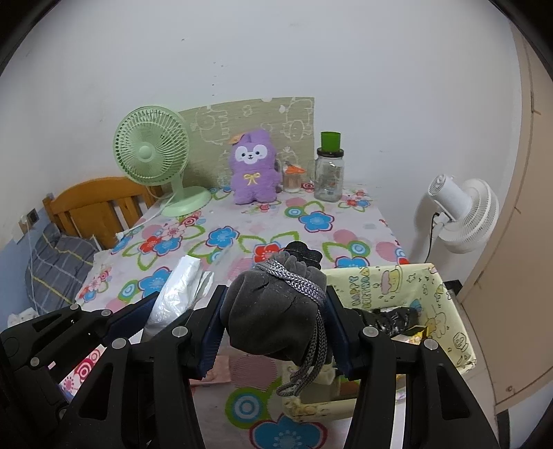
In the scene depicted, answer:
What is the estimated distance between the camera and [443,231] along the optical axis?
57.6 cm

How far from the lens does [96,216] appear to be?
749mm

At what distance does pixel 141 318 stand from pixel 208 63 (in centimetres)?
68.0

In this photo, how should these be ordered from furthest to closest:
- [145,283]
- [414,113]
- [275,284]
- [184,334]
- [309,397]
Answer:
[414,113]
[145,283]
[309,397]
[275,284]
[184,334]

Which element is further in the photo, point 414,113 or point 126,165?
point 414,113

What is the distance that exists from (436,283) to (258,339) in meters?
0.24

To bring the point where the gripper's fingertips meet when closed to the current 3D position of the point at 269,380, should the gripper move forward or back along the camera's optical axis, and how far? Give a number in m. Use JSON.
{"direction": "forward", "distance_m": 0.093}

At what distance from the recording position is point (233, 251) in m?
0.42

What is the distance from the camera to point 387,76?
449mm

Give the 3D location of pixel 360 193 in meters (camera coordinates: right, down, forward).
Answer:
(0.262, -0.133, 0.606)

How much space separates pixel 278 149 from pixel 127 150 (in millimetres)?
444

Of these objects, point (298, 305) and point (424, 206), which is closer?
point (298, 305)

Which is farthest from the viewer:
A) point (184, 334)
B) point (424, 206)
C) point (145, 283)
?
point (424, 206)

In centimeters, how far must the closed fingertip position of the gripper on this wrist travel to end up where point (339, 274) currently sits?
12.7

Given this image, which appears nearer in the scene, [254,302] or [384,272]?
[254,302]

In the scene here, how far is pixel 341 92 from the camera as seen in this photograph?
1.659 feet

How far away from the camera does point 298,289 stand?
96mm

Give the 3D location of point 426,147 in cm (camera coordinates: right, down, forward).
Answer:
(54.0, -31.7, 56.7)

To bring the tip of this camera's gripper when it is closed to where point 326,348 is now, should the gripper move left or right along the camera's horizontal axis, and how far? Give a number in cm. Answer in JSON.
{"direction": "right", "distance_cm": 2.2}

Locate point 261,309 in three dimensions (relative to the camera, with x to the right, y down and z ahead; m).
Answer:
(-0.006, 0.032, 0.089)

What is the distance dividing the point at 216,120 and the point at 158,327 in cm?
63.7

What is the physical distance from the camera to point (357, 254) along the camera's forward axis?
39.5 centimetres

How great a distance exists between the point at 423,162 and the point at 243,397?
844 mm

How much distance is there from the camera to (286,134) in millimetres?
602

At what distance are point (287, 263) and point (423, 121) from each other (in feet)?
2.51

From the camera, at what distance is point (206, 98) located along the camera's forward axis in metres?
0.53

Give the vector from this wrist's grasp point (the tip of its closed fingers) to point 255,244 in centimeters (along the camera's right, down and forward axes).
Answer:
(-4.0, -2.0, 31.3)
